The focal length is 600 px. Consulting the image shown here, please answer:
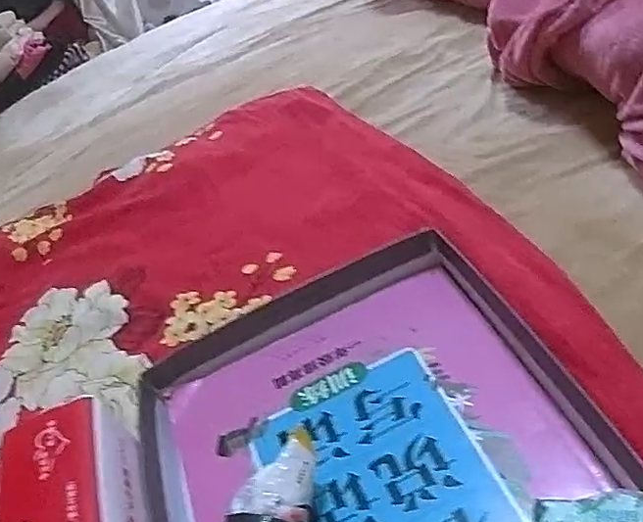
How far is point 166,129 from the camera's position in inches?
34.78

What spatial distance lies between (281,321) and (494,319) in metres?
0.141

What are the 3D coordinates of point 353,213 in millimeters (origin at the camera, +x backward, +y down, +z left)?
(-502, -40, -26)

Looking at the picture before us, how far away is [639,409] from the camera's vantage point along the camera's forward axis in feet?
0.863

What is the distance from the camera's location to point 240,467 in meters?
0.336

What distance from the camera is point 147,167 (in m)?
0.719

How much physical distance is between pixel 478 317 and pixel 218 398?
6.87 inches

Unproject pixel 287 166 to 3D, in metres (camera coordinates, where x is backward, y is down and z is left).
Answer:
(-0.613, -0.097, 0.036)

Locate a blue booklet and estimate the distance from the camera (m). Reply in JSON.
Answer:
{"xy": [410, 468], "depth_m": 0.293}

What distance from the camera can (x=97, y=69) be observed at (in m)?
1.547

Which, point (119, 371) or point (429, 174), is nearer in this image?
point (119, 371)

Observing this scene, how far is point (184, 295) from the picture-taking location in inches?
19.77

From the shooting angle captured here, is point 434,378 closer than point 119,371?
Yes

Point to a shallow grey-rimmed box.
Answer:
[527, 321]

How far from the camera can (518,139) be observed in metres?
0.536

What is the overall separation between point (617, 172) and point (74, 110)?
1188mm

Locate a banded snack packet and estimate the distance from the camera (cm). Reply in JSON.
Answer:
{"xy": [277, 507], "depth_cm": 26.7}

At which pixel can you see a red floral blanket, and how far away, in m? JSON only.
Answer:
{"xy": [292, 184], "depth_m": 0.581}

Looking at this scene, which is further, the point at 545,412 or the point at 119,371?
the point at 119,371

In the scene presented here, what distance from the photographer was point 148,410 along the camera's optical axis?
1.227 feet

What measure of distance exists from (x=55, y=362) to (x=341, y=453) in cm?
31.4
